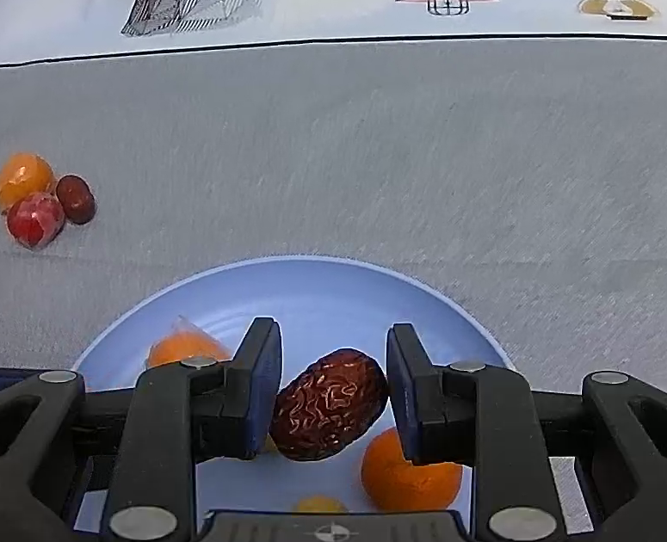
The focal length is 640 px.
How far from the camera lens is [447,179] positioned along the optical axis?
0.35 meters

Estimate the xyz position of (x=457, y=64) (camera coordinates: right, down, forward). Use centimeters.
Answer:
(8.6, -14.0, 42.2)

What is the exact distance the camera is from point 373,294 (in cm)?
29.2

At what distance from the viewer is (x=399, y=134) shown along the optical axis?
38.4 cm

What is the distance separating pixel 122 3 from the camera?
0.53 m

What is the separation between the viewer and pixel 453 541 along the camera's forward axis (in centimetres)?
6.0

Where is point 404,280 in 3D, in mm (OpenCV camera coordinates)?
(31, 5, 285)

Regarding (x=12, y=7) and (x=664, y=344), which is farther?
(x=12, y=7)

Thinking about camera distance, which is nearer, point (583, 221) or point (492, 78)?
point (583, 221)

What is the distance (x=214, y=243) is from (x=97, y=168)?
11.5 cm

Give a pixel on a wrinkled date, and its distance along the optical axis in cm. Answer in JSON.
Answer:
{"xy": [330, 402], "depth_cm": 13.5}

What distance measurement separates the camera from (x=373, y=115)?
0.40 meters

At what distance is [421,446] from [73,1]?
0.58 metres

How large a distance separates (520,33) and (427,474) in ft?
1.12

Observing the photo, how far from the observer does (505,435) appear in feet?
0.26

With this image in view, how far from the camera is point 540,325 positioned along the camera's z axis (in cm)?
28.6

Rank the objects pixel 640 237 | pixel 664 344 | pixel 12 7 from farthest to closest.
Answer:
pixel 12 7 → pixel 640 237 → pixel 664 344

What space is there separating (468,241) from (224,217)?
136 millimetres
